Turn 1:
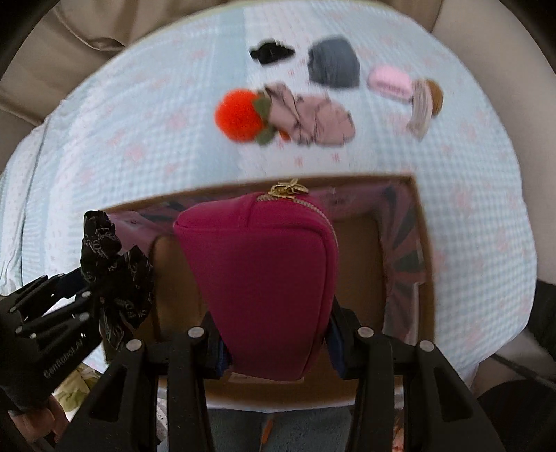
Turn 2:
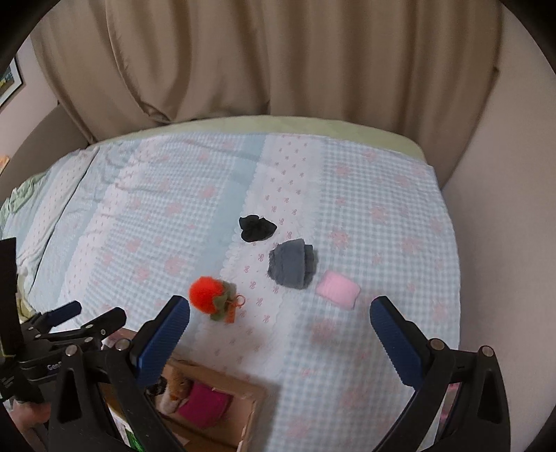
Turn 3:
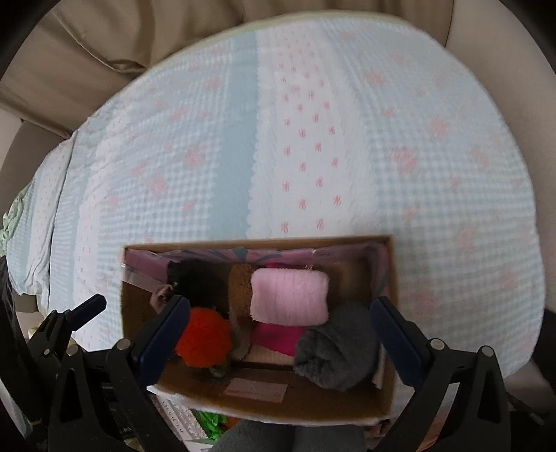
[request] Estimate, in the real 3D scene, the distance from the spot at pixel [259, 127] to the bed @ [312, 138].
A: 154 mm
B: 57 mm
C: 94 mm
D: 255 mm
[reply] C
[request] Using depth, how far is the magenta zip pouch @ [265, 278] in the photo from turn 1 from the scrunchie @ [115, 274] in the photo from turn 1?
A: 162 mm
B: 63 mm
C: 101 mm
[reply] A
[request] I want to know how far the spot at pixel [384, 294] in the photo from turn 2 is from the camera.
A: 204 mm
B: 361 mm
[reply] B
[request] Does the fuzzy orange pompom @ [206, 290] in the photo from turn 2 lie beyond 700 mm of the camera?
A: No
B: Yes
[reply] A
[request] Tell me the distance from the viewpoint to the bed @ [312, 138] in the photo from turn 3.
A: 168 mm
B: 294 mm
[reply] B
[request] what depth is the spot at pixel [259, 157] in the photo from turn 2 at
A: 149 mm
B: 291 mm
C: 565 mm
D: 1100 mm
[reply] C
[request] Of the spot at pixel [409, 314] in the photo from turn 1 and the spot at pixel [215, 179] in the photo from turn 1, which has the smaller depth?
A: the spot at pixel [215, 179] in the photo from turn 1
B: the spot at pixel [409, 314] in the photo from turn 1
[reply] B
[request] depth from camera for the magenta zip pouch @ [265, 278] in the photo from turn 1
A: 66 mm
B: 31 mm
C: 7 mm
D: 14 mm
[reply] A
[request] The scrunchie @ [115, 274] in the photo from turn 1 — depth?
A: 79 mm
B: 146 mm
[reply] B
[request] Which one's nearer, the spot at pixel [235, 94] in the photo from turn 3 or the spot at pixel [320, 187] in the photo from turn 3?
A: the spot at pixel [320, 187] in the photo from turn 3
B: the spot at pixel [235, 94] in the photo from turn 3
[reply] A
